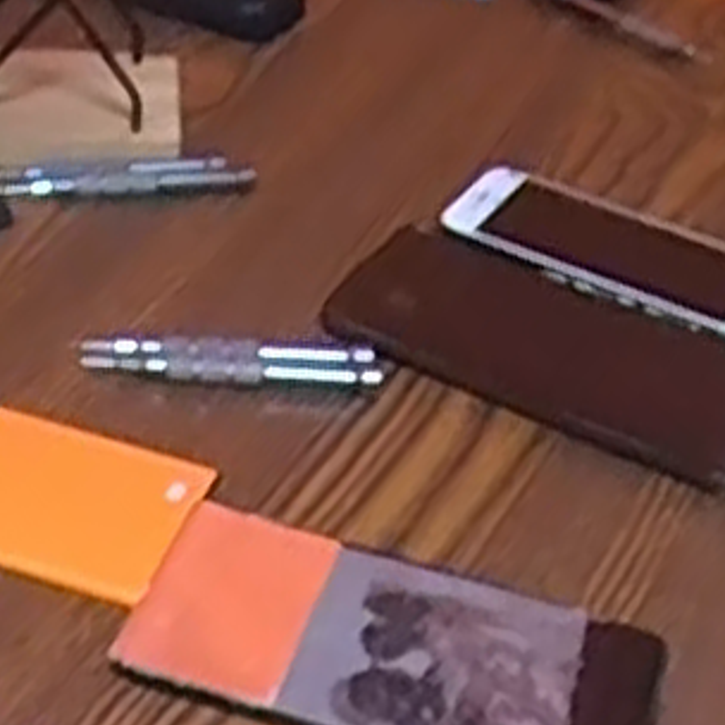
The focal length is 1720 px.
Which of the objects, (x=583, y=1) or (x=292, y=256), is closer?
(x=292, y=256)

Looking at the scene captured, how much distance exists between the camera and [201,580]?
0.511 meters

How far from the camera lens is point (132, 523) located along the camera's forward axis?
21.07 inches

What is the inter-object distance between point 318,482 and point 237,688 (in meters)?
0.105

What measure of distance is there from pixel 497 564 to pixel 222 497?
0.091 m

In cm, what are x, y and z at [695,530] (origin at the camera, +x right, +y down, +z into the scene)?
(10.9, 5.5, 56.6)

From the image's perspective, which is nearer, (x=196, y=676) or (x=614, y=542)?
(x=196, y=676)

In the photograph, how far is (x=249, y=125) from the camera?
734 millimetres

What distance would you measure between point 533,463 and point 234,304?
0.140 meters

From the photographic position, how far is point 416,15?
0.852 metres

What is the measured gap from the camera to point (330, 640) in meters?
0.499

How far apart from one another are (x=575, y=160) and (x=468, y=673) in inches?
13.17

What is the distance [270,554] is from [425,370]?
0.119 m

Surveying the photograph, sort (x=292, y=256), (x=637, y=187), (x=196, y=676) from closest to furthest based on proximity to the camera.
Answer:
(x=196, y=676)
(x=292, y=256)
(x=637, y=187)

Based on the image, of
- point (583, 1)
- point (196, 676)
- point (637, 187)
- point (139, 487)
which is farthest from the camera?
point (583, 1)

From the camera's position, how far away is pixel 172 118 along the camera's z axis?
0.717 meters

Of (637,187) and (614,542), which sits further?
(637,187)

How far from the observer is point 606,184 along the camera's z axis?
29.90 inches

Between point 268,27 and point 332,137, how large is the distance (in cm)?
9.8

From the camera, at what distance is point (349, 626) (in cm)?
50.6

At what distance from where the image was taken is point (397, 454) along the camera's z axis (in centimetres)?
57.6

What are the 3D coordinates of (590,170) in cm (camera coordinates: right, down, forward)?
(10.2, -8.6, 77.0)

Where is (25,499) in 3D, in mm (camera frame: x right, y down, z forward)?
(-106, 43, 540)
